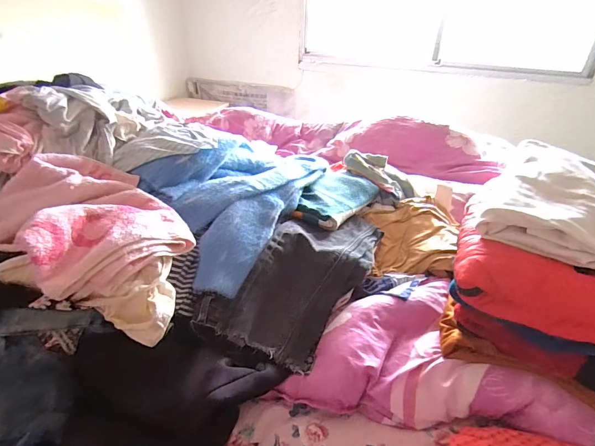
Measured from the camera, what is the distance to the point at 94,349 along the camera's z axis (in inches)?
18.77

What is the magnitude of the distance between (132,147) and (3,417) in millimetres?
430

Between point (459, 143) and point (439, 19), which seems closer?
point (459, 143)

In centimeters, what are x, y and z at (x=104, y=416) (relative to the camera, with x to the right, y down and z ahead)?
(-23.7, 23.8, 44.7)

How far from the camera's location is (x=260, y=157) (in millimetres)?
862

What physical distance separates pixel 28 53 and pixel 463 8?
243.4 cm

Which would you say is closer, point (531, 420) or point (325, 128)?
point (531, 420)

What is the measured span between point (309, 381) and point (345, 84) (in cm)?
252.3

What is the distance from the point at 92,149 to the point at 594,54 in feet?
8.916

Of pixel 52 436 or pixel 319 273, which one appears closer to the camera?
pixel 52 436

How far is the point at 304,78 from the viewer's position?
2634mm

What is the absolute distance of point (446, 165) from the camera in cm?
117.5

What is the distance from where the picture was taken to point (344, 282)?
0.631 m

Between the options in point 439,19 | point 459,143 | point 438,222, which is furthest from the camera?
point 439,19

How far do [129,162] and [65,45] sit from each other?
1.661 meters

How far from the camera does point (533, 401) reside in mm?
451

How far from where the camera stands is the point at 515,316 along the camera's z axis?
1.381 ft

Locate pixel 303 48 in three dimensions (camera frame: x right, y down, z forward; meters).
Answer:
(0.051, -1.252, 2.525)

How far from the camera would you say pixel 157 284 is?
1.630 feet

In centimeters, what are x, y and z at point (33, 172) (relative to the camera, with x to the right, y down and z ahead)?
(-40.1, -7.7, 55.8)

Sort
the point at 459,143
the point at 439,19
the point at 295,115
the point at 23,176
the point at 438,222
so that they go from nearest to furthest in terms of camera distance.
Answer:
1. the point at 23,176
2. the point at 438,222
3. the point at 459,143
4. the point at 439,19
5. the point at 295,115

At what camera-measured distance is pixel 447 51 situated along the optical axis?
7.631 ft

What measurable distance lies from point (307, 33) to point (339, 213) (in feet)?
7.180
